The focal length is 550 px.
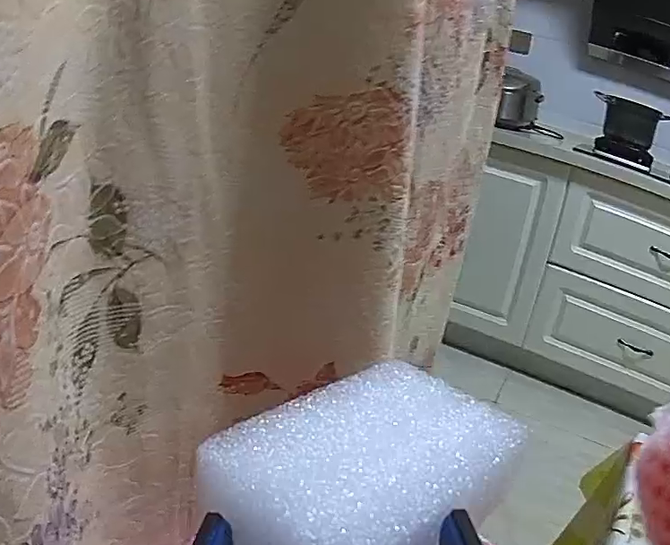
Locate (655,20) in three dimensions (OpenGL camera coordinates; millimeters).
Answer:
(1121, 980, -1612)

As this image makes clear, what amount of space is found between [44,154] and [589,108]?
7.247 feet

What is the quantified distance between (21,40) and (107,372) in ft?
0.480

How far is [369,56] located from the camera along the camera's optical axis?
27.0cm

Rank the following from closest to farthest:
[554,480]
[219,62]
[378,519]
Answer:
[378,519], [219,62], [554,480]

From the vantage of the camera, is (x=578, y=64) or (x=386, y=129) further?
(x=578, y=64)

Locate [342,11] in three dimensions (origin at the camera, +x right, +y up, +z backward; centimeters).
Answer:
(0.4, 13.2, -25.6)

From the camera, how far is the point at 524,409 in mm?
1649

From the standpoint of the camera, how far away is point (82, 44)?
16.2 cm

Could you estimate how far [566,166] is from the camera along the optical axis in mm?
1594

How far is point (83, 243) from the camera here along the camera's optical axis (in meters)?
0.191

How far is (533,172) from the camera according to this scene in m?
1.652

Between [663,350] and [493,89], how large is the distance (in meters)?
1.400

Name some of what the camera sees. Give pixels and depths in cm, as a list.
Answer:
- floral curtain (26, 161): 13.6 cm
- white foam block (351, 492): 11.2 cm

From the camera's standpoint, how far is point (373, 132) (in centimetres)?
28.8

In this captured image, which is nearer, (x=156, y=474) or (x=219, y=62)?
(x=219, y=62)

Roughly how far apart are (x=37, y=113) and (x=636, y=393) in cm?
189.4

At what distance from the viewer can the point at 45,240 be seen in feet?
0.515
